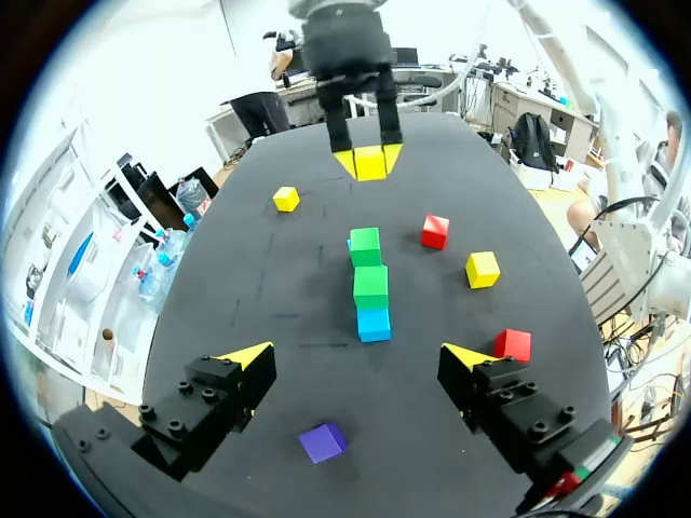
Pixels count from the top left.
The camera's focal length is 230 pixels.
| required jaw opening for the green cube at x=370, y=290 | 1.1 inches |
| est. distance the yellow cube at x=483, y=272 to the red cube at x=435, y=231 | 3.0 inches |
